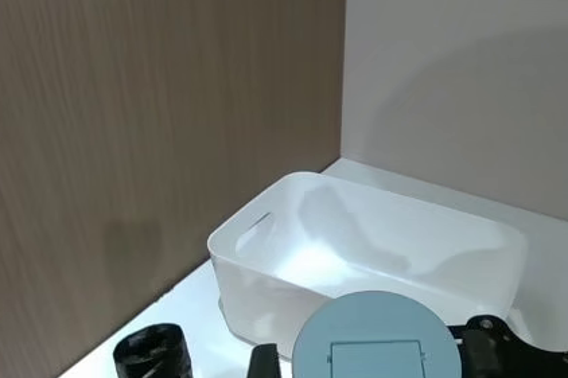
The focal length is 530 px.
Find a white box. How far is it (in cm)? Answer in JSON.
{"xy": [318, 238], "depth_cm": 70.2}
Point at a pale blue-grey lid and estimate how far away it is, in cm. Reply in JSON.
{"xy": [376, 355], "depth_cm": 16.9}
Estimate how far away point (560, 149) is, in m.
0.755
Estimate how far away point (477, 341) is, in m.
0.207
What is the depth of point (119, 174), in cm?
52.6
